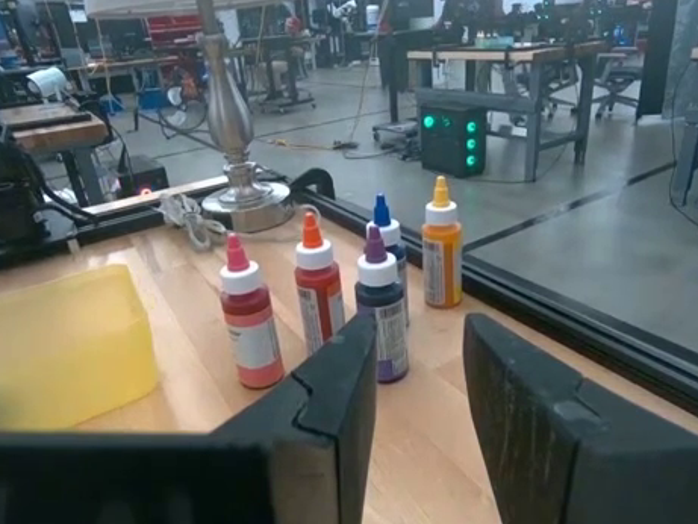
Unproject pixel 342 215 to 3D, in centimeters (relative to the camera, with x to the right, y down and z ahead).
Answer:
(-0.7, -6.2, 66.0)

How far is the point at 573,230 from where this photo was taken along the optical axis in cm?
297.4

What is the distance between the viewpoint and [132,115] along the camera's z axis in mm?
4872

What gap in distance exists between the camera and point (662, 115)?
178.95 inches

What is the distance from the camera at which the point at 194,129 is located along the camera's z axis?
4738mm

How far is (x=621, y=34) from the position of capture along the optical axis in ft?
14.222

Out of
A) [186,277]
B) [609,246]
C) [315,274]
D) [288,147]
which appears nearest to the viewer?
[315,274]

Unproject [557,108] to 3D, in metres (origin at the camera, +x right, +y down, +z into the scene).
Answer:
(1.953, -1.435, 4.485)

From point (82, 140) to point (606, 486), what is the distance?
204.6 centimetres

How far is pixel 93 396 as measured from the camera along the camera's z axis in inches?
14.14

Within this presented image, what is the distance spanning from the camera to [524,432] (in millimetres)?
71

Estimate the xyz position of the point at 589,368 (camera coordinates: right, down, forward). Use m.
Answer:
(0.181, 0.080, 0.358)

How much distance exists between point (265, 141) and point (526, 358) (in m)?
5.052

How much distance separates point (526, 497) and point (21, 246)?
2.433ft

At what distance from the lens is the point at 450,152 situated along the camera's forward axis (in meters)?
4.017

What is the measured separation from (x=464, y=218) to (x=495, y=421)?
3303 millimetres

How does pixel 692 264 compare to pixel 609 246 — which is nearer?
pixel 692 264

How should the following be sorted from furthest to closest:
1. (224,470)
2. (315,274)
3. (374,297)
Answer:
(315,274), (374,297), (224,470)

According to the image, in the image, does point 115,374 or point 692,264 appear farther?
point 692,264

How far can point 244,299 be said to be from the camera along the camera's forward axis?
0.341 meters

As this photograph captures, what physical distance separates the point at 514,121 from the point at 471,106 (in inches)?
33.53

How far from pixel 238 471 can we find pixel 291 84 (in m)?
5.481

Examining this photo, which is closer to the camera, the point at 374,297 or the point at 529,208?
the point at 374,297
